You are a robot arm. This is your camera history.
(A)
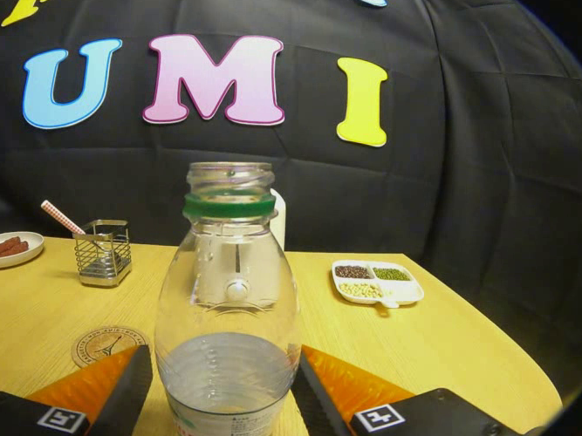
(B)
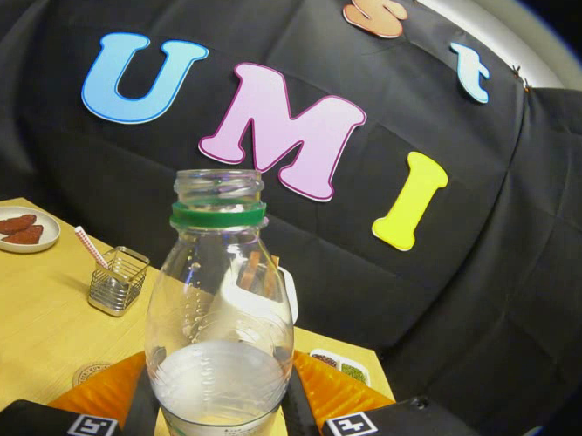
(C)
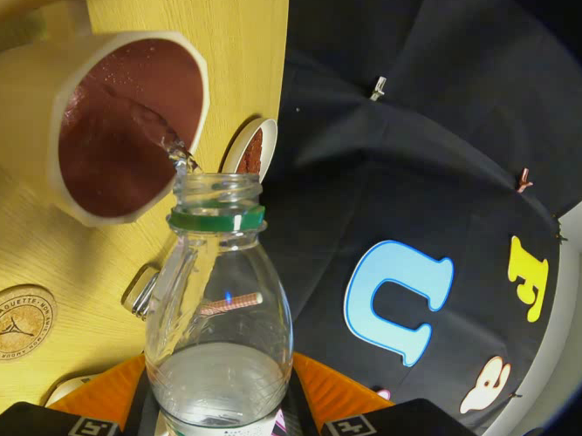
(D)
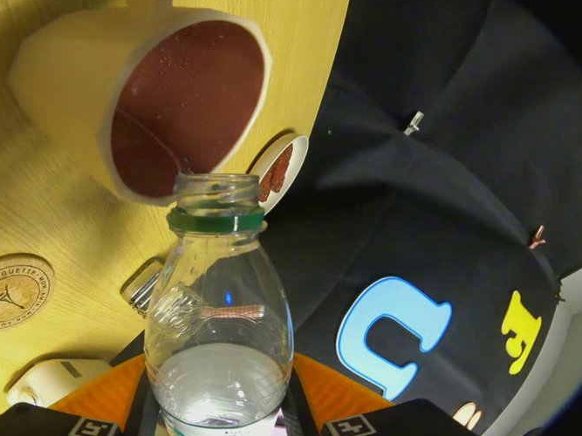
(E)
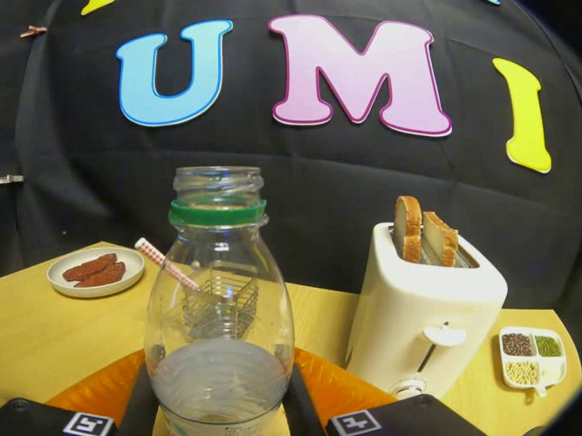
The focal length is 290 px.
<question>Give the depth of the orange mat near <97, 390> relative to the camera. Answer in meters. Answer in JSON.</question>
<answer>{"value_m": 0.071}</answer>
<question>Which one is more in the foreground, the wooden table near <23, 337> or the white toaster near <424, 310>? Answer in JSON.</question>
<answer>{"value": "white toaster"}</answer>
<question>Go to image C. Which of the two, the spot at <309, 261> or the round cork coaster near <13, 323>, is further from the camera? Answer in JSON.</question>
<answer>{"value": "spot at <309, 261>"}</answer>
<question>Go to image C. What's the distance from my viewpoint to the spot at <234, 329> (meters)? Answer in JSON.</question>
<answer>{"value_m": 0.087}</answer>
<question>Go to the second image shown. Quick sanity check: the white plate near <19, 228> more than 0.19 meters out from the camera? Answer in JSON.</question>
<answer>{"value": true}</answer>
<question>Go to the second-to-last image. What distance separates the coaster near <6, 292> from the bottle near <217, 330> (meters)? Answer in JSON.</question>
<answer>{"value_m": 0.249}</answer>
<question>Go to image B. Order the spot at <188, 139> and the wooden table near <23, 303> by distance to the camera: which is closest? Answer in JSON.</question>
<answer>{"value": "wooden table near <23, 303>"}</answer>
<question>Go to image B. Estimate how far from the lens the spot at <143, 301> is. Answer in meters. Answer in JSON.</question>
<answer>{"value_m": 0.480}</answer>
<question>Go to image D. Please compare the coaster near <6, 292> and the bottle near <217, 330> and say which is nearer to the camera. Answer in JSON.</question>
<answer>{"value": "bottle"}</answer>
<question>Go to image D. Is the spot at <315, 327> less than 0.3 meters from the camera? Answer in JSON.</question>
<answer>{"value": false}</answer>
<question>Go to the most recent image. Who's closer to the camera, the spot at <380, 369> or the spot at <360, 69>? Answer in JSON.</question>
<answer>{"value": "spot at <380, 369>"}</answer>
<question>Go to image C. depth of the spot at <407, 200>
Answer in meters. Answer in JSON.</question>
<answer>{"value_m": 0.821}</answer>
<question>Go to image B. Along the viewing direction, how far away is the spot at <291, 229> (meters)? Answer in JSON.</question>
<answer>{"value_m": 0.700}</answer>
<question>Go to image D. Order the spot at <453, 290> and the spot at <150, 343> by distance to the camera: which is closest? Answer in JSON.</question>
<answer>{"value": "spot at <150, 343>"}</answer>
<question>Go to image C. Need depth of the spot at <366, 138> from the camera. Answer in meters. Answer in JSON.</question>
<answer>{"value_m": 0.927}</answer>
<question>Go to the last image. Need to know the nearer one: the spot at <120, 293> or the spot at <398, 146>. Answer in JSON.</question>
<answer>{"value": "spot at <120, 293>"}</answer>
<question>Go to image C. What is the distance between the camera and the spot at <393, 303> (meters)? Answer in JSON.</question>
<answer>{"value_m": 0.657}</answer>
